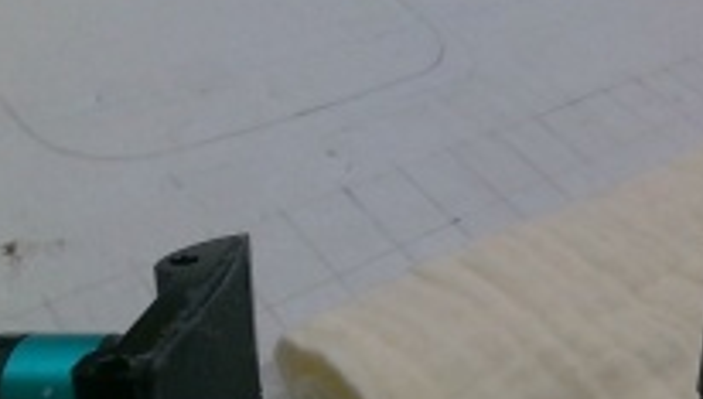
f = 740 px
From the camera, how far is pixel 387,243? Roughly is fine.
~188 mm
Between pixel 387,383 and pixel 636,18, which is at greater depth?
pixel 636,18
Quick one: pixel 52,233 nearer the lens than pixel 250,161?
yes
What's the camera's distance to pixel 250,185? Roughly is fine.
~194 mm
camera to pixel 513,281 distance pls
Roughly is fine.
~156 mm
